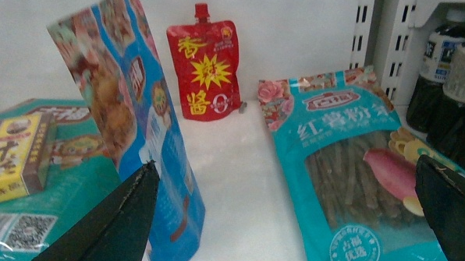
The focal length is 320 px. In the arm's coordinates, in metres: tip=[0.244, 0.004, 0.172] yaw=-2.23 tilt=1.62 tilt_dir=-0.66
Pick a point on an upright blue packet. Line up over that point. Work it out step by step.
Upright blue packet: pixel (133, 114)
Where the gripper would land: below the image
Offset right in the image: about -0.089 m
Offset up in the image: about 0.100 m
Image right, in the arm's axes = (cos(yaw), sin(yaw)) = (cos(-2.23), sin(-2.23)) = (-0.612, -0.790)
Image up, in the arm's axes = (-sin(yaw), cos(yaw)) = (0.790, -0.612)
Move = offset right * image right + offset up * image up = -0.089 * (-0.612, -0.790) + 0.100 * (0.790, -0.612) = (0.133, 0.009) m
Goal = tip + move = (0.244, 0.004) + (0.133, 0.009) = (0.377, 0.013) m
Distance to move = sqrt(0.133^2 + 0.009^2) = 0.133 m
Lined up before the move (within 0.02 m)? 0.133 >= 0.02, so no
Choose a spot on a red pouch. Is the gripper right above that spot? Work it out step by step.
Red pouch: pixel (204, 71)
Where the gripper would land: below the image
Offset right in the image: about -0.085 m
Offset up in the image: about 0.358 m
Image right, in the arm's axes = (cos(yaw), sin(yaw)) = (cos(-2.23), sin(-2.23)) = (-0.612, -0.790)
Image up, in the arm's axes = (-sin(yaw), cos(yaw)) = (0.790, -0.612)
Move = offset right * image right + offset up * image up = -0.085 * (-0.612, -0.790) + 0.358 * (0.790, -0.612) = (0.335, -0.152) m
Goal = tip + move = (0.244, 0.004) + (0.335, -0.152) = (0.579, -0.148) m
Distance to move = sqrt(0.335^2 + (-0.152)^2) = 0.368 m
Lined up (within 0.02 m)? 0.368 >= 0.02, so no
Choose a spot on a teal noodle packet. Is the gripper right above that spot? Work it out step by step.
Teal noodle packet: pixel (351, 184)
Where the gripper would land: below the image
Offset right in the image: about 0.087 m
Offset up in the image: about 0.166 m
Image right, in the arm's axes = (cos(yaw), sin(yaw)) = (cos(-2.23), sin(-2.23)) = (-0.612, -0.790)
Image up, in the arm's axes = (-sin(yaw), cos(yaw)) = (0.790, -0.612)
Move = offset right * image right + offset up * image up = 0.087 * (-0.612, -0.790) + 0.166 * (0.790, -0.612) = (0.078, -0.170) m
Goal = tip + move = (0.244, 0.004) + (0.078, -0.170) = (0.322, -0.166) m
Distance to move = sqrt(0.078^2 + (-0.170)^2) = 0.187 m
Lined up (within 0.02 m)? 0.187 >= 0.02, so no
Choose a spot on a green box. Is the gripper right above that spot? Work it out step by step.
Green box: pixel (39, 169)
Where the gripper would land: below the image
Offset right in the image: about -0.221 m
Offset up in the image: about 0.161 m
Image right, in the arm's axes = (cos(yaw), sin(yaw)) = (cos(-2.23), sin(-2.23)) = (-0.612, -0.790)
Image up, in the arm's axes = (-sin(yaw), cos(yaw)) = (0.790, -0.612)
Move = offset right * image right + offset up * image up = -0.221 * (-0.612, -0.790) + 0.161 * (0.790, -0.612) = (0.262, 0.076) m
Goal = tip + move = (0.244, 0.004) + (0.262, 0.076) = (0.506, 0.080) m
Distance to move = sqrt(0.262^2 + 0.076^2) = 0.273 m
Lined up (within 0.02 m)? 0.273 >= 0.02, so no
